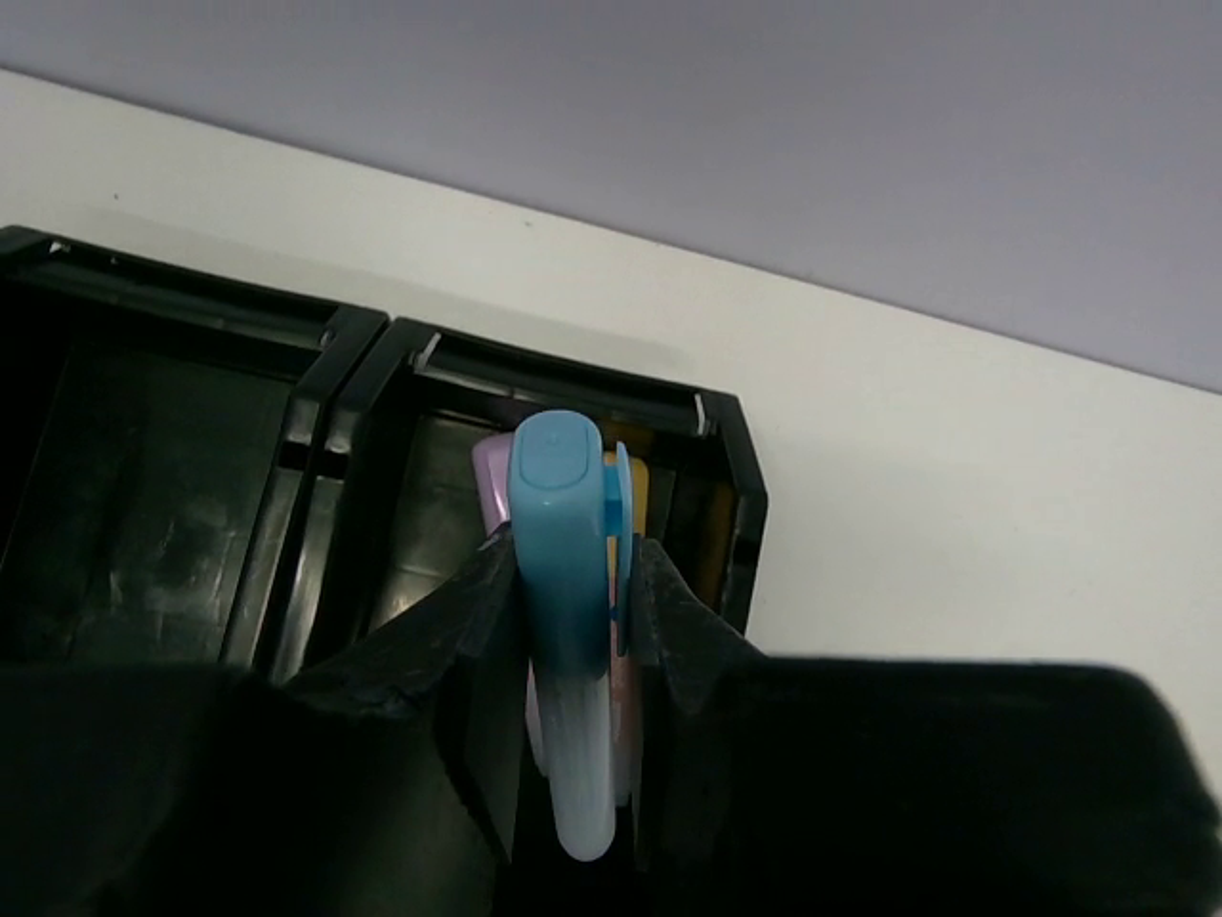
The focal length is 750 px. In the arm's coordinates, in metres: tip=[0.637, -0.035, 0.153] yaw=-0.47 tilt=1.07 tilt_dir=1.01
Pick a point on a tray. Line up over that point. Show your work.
Tray: at (554, 375)
Spot straight below the gripper: (580, 549)
Offset right in the picture ≈ 0.001 m
Offset up in the picture ≈ 0.062 m
Picture right, in the arm's axes = (cos(yaw), sin(yaw)) = (cos(-0.47), sin(-0.47)) = (0.892, -0.453)
Picture up, in the arm's axes = (-sin(yaw), cos(yaw)) = (0.453, 0.892)
Move = offset right × picture right + offset up × picture up = 0.001 × (0.892, -0.453) + 0.062 × (0.453, 0.892) = (0.029, 0.055) m
New position = tip + move = (0.637, -0.035) + (0.029, 0.055) = (0.666, 0.020) m
Length of the move = √(0.029² + 0.055²) = 0.062 m
Lined up already (within 0.02 m)? 0.062 ≥ 0.02, so no
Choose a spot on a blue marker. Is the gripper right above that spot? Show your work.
Blue marker: at (558, 516)
Spot straight below the gripper: (580, 549)
Offset right in the picture ≈ -0.009 m
Offset up in the picture ≈ 0.002 m
Picture right, in the arm's axes = (cos(yaw), sin(yaw)) = (cos(-0.47), sin(-0.47)) = (0.892, -0.453)
Picture up, in the arm's axes = (-sin(yaw), cos(yaw)) = (0.453, 0.892)
Move = offset right × picture right + offset up × picture up = -0.009 × (0.892, -0.453) + 0.002 × (0.453, 0.892) = (-0.007, 0.006) m
New position = tip + move = (0.637, -0.035) + (-0.007, 0.006) = (0.630, -0.029) m
Length of the move = √((-0.007)² + 0.006²) = 0.009 m
Lined up (within 0.02 m)? 0.009 < 0.02, so yes
